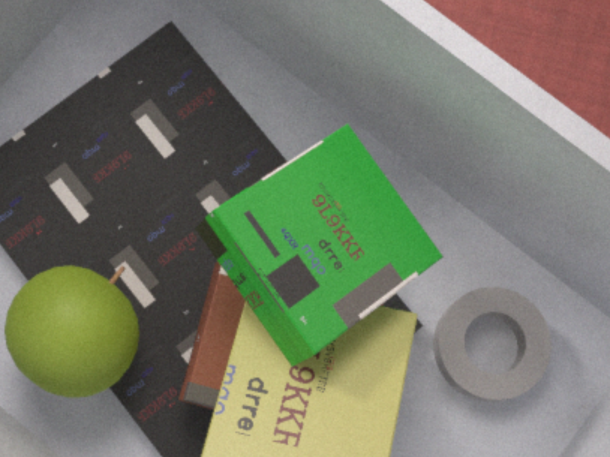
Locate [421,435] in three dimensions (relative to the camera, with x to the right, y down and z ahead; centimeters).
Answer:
(6.1, 10.8, 61.9)

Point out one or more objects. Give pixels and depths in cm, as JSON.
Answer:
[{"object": "box", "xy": [310, 420], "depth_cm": 51.1}]

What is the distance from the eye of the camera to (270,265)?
19.83 inches

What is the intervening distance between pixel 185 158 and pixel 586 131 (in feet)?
0.77

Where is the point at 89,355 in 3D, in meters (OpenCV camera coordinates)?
(-0.101, 0.060, 0.549)

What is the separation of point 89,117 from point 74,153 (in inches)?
0.85

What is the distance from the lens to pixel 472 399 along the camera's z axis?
0.62 m

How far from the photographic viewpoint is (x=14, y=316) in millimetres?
556

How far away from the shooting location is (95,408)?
61.3 centimetres

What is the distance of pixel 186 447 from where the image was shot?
1.975 ft

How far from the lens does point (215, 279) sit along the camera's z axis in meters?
0.59

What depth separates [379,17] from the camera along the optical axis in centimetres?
50.3

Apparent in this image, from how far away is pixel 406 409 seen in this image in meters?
0.62
